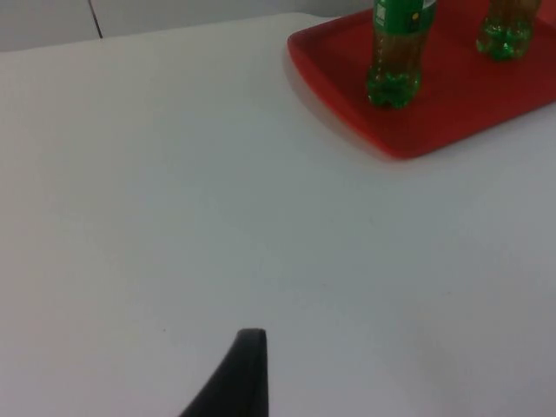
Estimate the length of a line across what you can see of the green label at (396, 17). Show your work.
Actual size ≈ 5.8 cm
Opposite edges: (373, 17), (433, 17)
Apparent size = 433 − 373 = 60 px
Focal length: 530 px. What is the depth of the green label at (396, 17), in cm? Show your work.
Depth = focal length × actual size ÷ apparent size = 530 × 5.8 ÷ 60 = 51.2 cm
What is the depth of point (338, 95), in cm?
59.3
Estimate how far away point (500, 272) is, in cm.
47.0
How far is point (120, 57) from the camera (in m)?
0.70
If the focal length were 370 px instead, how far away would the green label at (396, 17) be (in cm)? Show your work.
Depth = focal length × actual size ÷ apparent size = 370 × 5.8 ÷ 60 = 35.8 cm
